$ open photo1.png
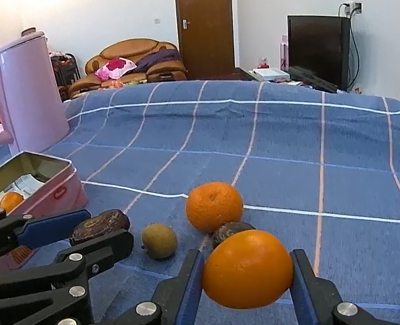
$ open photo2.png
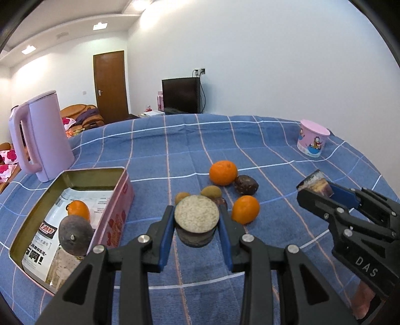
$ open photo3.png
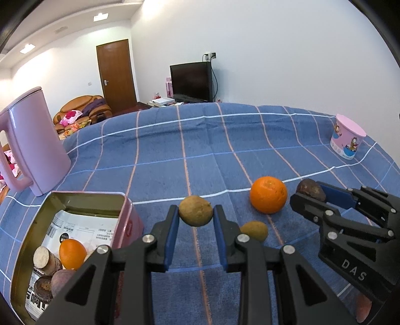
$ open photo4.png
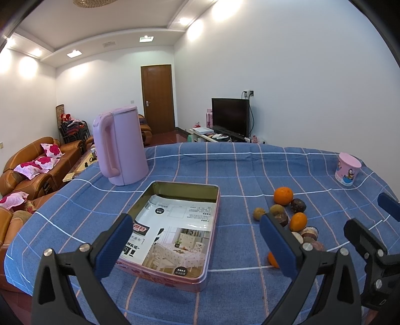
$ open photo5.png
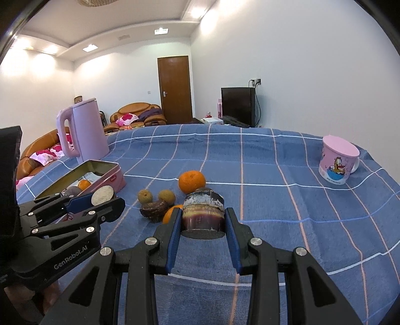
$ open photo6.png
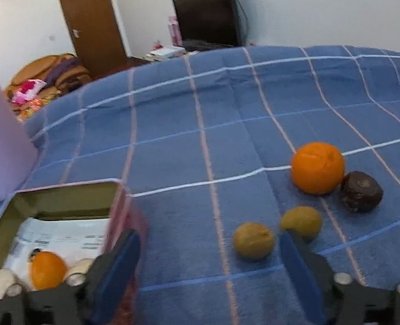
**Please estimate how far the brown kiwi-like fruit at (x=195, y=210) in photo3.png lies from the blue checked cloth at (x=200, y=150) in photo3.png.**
Just about 0.179 m.

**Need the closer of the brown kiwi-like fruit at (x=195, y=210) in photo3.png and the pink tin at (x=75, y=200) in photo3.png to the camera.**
That would be the brown kiwi-like fruit.

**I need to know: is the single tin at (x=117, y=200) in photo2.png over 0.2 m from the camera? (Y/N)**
N

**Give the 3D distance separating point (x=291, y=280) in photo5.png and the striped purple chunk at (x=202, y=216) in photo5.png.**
Close to 0.070 m.

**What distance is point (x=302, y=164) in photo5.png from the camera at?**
Approximately 0.328 m.

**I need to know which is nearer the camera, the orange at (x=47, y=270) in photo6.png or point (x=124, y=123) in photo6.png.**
Looks like the orange at (x=47, y=270) in photo6.png.

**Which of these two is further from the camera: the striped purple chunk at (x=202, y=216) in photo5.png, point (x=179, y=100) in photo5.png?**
Point (x=179, y=100) in photo5.png is more distant.

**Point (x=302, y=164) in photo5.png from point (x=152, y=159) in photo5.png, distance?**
It comes to 0.397 m.

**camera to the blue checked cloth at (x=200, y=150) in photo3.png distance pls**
About 0.277 m from the camera.

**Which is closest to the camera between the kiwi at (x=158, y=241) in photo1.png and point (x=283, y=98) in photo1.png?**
The kiwi at (x=158, y=241) in photo1.png is closer.

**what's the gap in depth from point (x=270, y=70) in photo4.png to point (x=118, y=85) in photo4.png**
That's about 2.071 m.

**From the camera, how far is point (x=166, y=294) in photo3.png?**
Around 0.102 m.

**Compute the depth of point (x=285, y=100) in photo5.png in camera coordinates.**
It's 1.131 m away.

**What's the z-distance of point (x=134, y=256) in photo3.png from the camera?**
It's 0.062 m away.

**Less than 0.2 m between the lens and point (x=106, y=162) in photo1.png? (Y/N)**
N

